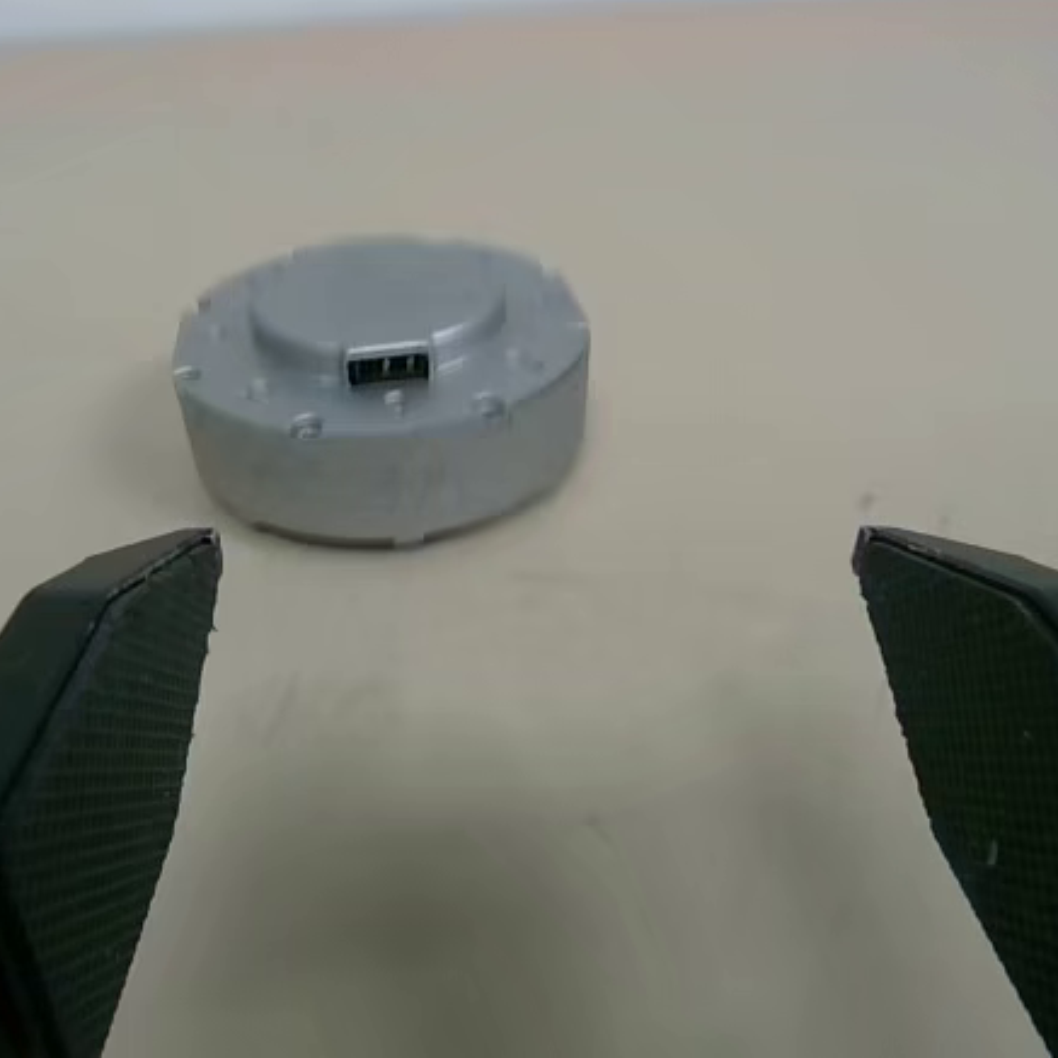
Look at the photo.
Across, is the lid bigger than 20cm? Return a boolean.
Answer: false
